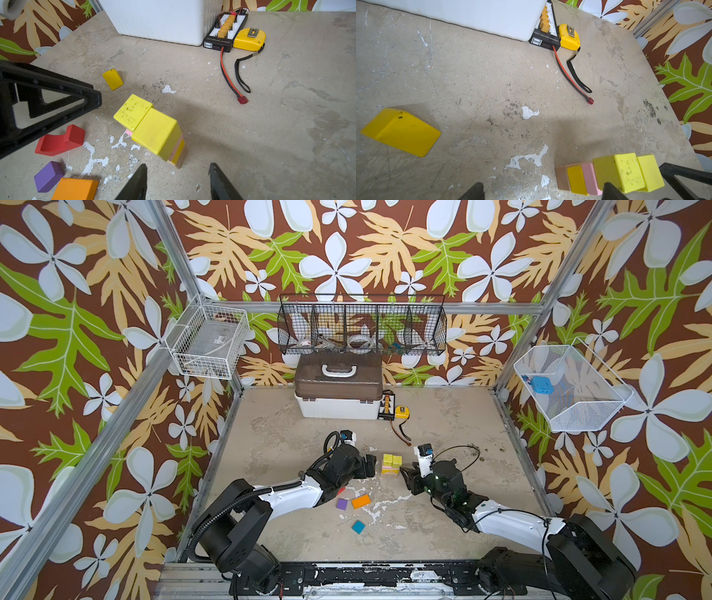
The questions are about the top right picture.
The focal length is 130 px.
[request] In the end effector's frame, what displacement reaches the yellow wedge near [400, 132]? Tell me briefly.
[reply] Should be 13.2 cm left, 2.0 cm up and 4.4 cm forward.
